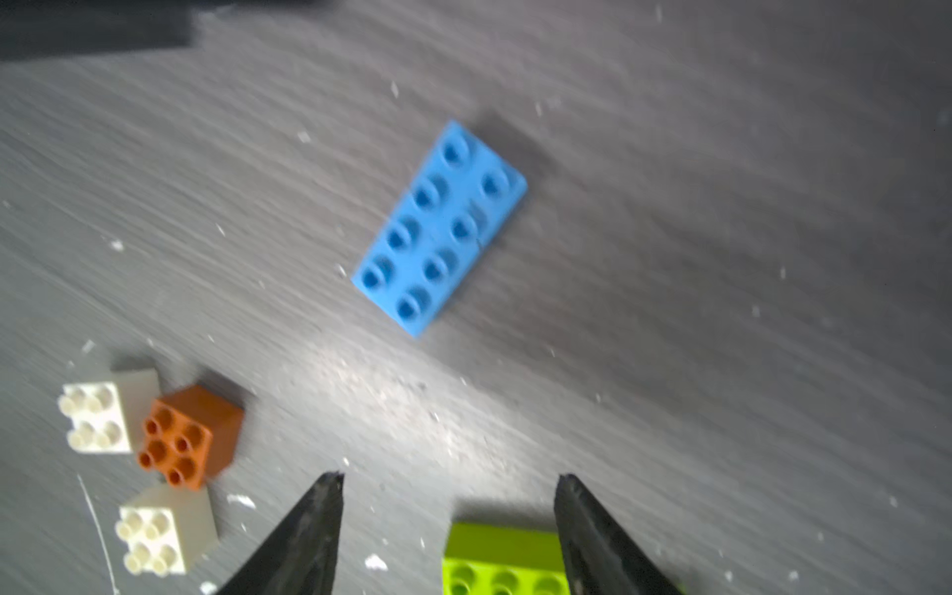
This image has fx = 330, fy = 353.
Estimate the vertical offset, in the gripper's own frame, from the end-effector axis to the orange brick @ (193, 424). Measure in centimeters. Down 2.4 centimeters.
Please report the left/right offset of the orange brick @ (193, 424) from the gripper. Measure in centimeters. Left 12.5 centimeters.
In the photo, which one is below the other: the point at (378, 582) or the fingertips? The point at (378, 582).
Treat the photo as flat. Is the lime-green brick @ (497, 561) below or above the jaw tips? Below.
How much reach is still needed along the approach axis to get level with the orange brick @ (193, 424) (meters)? 0.046 meters.
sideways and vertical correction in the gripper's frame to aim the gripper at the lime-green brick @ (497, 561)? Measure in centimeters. Right 0.8 centimeters, then down 5.3 centimeters.
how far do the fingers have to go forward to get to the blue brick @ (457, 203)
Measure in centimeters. 5.0 centimeters.
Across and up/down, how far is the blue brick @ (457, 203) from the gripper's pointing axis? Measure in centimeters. Left 0.7 centimeters, then up 6.5 centimeters.
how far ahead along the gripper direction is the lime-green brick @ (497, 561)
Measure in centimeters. 1.1 centimeters.
